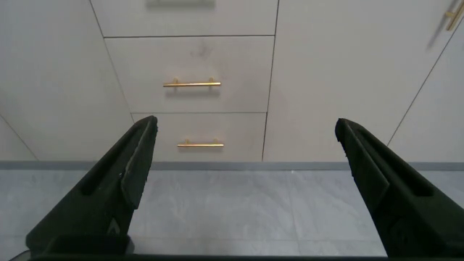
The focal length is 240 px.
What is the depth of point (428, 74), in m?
0.671
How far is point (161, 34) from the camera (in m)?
0.573
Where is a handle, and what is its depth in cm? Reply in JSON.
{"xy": [212, 83], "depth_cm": 65.8}
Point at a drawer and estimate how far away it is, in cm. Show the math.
Position in the image: (230, 59)
Edge pixels: (118, 75), (270, 74)
Size in pixels = √((270 − 118)² + (75 − 74)²) = 152 px
Real size ≈ 41.8 cm
Distance = focal length × real size ÷ size in pixels = 240 × 41.8 ÷ 152 = 66.0 cm
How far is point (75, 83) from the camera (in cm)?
66.7
